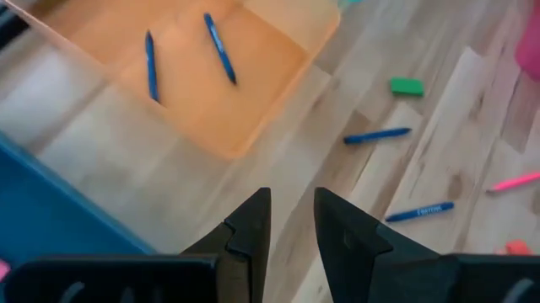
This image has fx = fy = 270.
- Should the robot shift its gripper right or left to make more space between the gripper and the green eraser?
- Left.
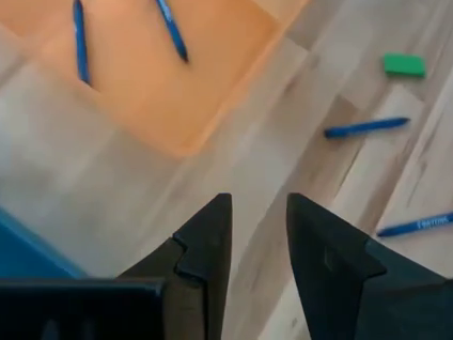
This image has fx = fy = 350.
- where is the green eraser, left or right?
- Right.
